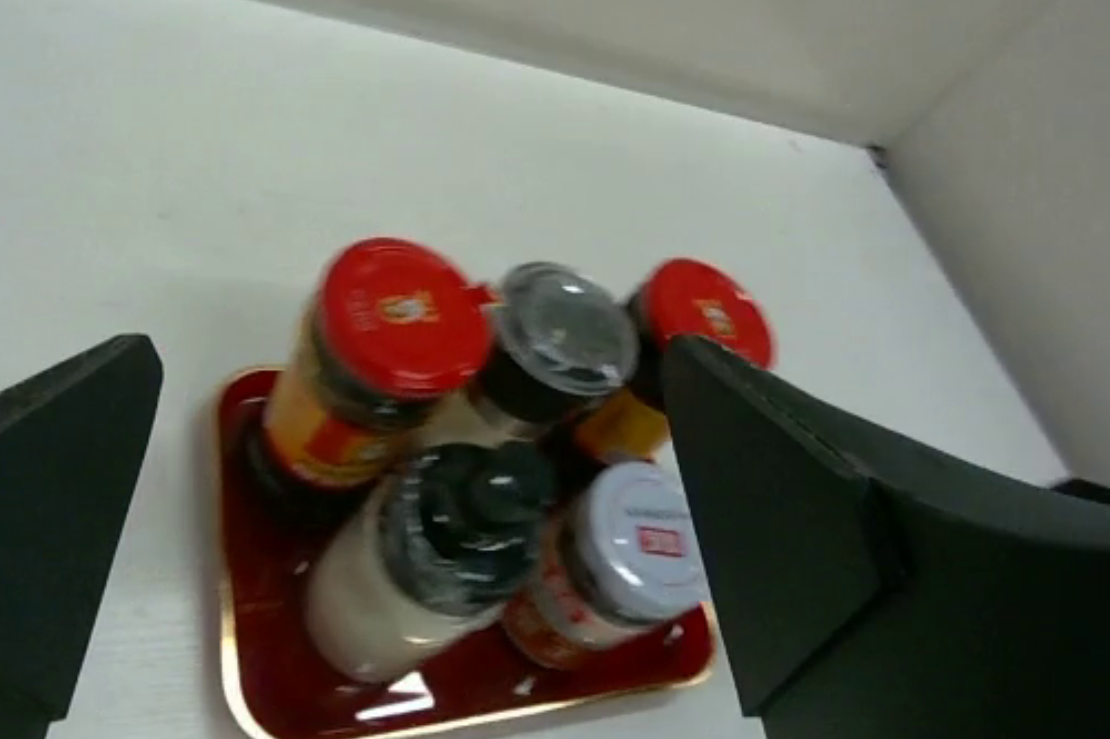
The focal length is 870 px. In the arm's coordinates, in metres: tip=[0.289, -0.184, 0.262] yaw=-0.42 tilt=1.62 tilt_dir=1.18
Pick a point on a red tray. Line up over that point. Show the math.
Red tray: at (289, 702)
Where the gripper would land: (149, 725)
Offset right in the image ≈ 0.051 m
Offset up in the image ≈ 0.013 m
Image right, in the arm's axes = (cos(yaw), sin(yaw)) = (cos(-0.42), sin(-0.42)) = (0.913, -0.408)
Image up, in the arm's axes = (-sin(yaw), cos(yaw)) = (0.408, 0.913)
Move = offset right * image right + offset up * image up = 0.051 * (0.913, -0.408) + 0.013 * (0.408, 0.913) = (0.052, -0.009) m
New position = tip + move = (0.289, -0.184) + (0.052, -0.009) = (0.341, -0.193) m
Length of the move = sqrt(0.052^2 + (-0.009)^2) = 0.053 m
Lined up before moving (within 0.02 m)? 0.053 >= 0.02, so no
